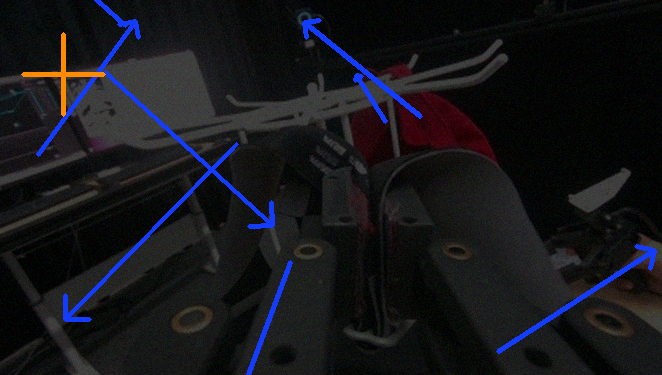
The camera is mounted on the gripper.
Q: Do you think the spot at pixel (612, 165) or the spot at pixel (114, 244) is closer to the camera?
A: the spot at pixel (612, 165)
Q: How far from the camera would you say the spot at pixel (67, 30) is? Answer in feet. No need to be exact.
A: 6 feet
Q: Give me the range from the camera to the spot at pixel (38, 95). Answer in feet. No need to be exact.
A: 4 feet
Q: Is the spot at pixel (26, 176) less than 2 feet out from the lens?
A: no
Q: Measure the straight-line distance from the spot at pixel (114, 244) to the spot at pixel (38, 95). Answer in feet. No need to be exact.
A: 3 feet
